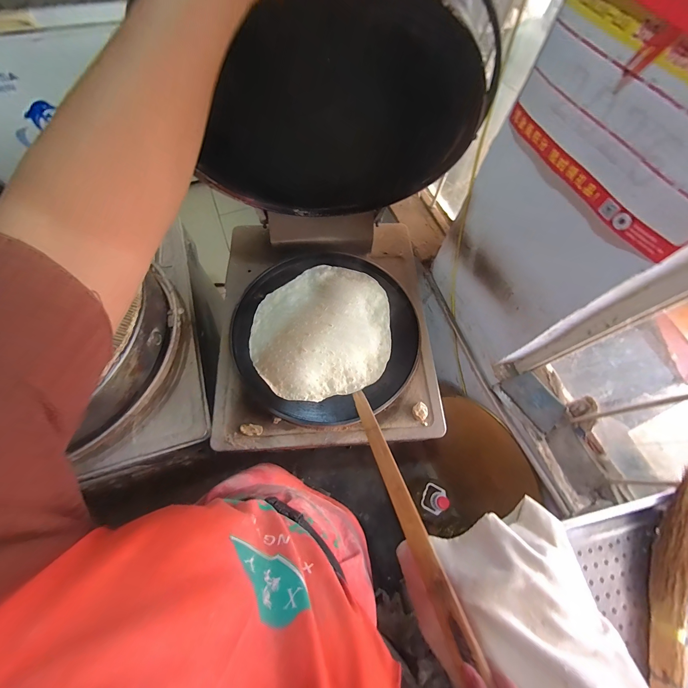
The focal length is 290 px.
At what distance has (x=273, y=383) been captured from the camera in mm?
778

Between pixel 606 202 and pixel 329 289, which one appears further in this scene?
pixel 329 289

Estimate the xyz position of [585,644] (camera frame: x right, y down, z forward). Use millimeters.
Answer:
(363, 452, 441)

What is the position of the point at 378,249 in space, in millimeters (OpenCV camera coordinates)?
(120, -333, 1029)

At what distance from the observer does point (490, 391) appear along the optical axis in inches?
38.55

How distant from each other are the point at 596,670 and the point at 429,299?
103.3 cm

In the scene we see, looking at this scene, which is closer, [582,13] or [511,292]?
[582,13]

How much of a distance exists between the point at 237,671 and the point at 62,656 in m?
0.100

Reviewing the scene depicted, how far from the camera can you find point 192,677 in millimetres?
165

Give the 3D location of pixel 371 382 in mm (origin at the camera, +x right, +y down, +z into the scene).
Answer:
(75, 105, 798)

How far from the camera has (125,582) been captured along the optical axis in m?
0.182

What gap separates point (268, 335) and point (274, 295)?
0.140 m

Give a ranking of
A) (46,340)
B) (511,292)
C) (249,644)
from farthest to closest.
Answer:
(511,292) → (249,644) → (46,340)

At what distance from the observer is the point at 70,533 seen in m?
0.202

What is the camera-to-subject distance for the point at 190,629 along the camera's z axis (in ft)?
0.576

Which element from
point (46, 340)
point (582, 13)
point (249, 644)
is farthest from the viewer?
point (582, 13)

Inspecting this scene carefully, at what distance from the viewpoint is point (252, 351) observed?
810 millimetres

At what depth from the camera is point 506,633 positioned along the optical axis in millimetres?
426

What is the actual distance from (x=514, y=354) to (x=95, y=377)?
938mm

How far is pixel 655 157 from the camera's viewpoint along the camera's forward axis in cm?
42.5

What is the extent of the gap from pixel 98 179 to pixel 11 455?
0.185m

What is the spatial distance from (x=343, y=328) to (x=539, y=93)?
62.4cm

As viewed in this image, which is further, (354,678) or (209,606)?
(354,678)
